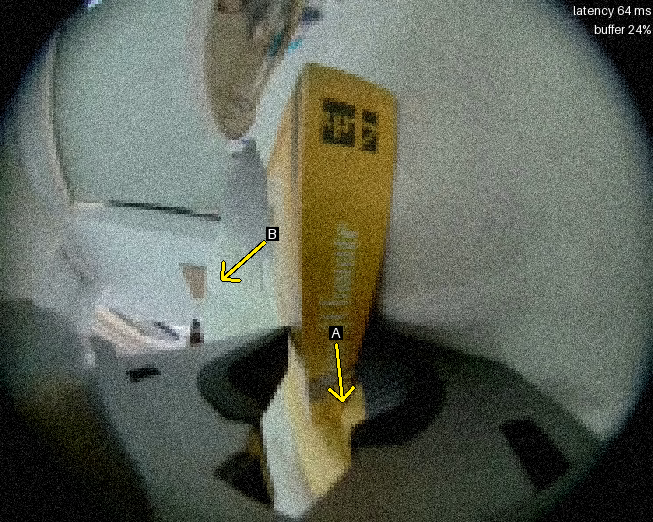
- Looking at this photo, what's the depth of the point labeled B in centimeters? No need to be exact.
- 41 centimeters
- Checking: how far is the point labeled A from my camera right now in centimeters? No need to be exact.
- 7 centimeters
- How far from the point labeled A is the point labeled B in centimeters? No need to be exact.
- 46 centimeters
